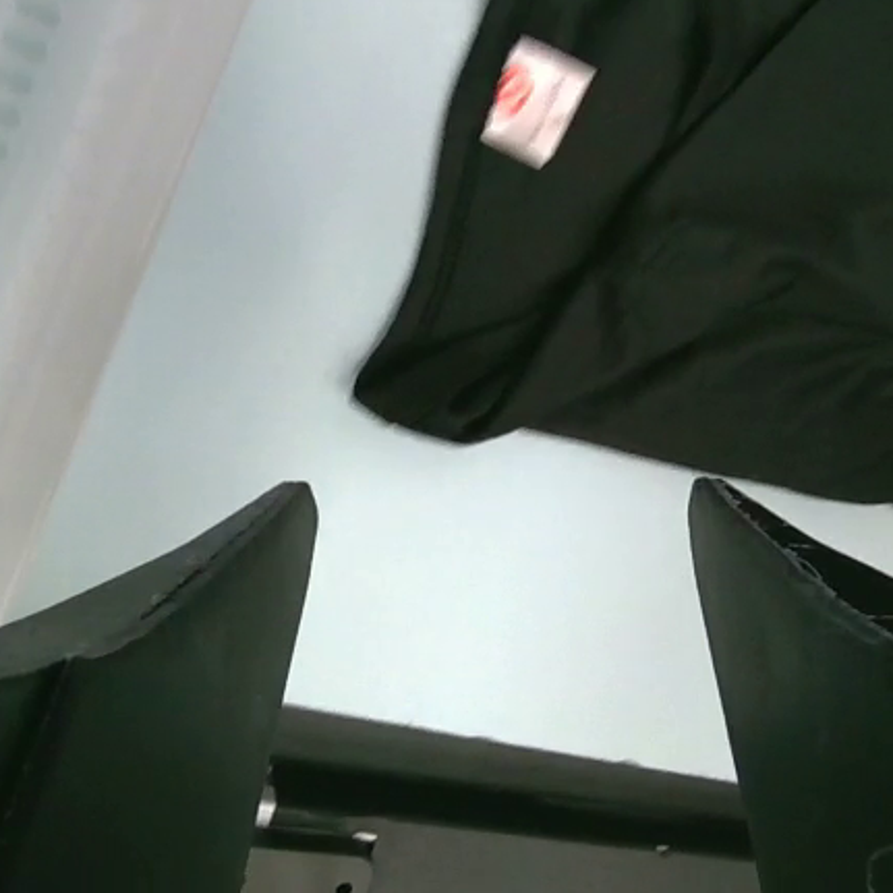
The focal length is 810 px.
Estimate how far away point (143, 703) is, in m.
0.080
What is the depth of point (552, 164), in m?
0.260
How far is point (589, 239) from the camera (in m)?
0.270
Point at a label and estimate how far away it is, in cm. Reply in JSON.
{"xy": [535, 102], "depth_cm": 25.4}
